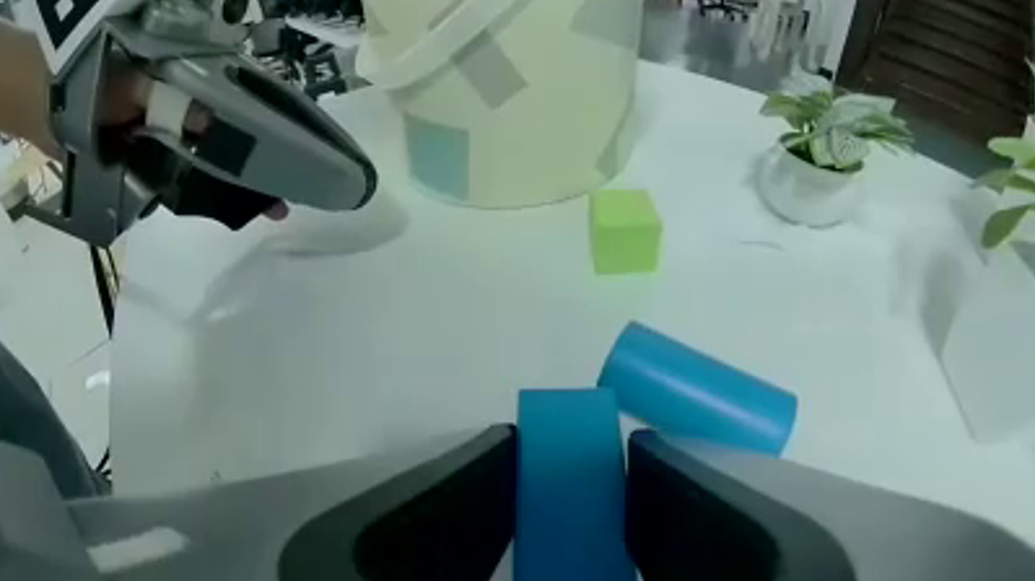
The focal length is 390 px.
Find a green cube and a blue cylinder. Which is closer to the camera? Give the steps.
Green cube: pixel (623, 229), depth ≈ 17.1 cm
Blue cylinder: pixel (699, 390), depth ≈ 11.3 cm
Comparison: 11.3 < 17.1
Closer: blue cylinder
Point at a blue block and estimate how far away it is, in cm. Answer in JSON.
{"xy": [574, 496], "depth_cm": 9.7}
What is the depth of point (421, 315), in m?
0.169
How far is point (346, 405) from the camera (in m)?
0.133
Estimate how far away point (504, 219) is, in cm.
22.4
